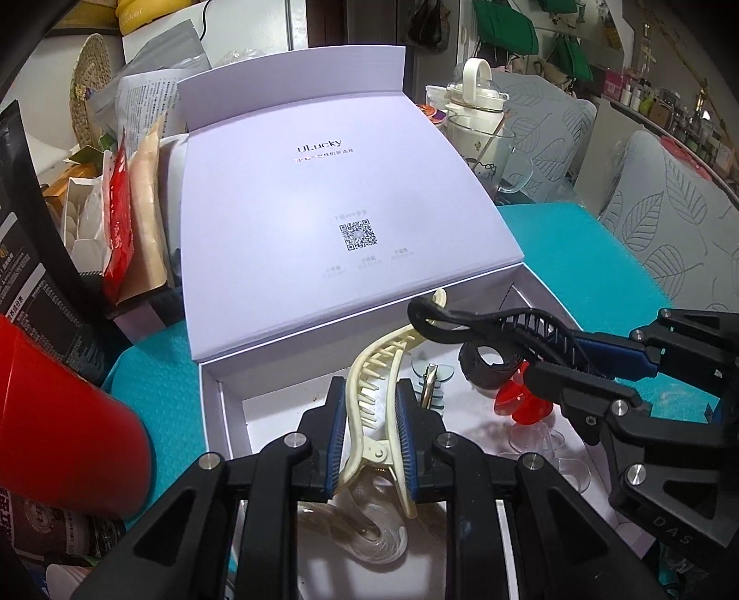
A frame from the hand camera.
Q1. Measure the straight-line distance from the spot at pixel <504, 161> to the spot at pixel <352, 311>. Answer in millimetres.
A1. About 284 millimetres

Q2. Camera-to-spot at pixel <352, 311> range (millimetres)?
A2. About 150 millimetres

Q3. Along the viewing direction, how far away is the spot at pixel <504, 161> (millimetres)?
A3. About 281 millimetres

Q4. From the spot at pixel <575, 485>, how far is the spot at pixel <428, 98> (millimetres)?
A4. About 559 millimetres

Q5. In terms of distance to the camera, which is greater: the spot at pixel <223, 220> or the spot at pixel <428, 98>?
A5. The spot at pixel <428, 98>

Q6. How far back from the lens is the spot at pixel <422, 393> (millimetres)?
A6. About 174 millimetres

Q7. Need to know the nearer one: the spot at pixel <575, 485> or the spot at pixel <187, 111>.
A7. The spot at pixel <575, 485>

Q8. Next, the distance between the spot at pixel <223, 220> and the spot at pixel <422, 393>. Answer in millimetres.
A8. About 169 millimetres

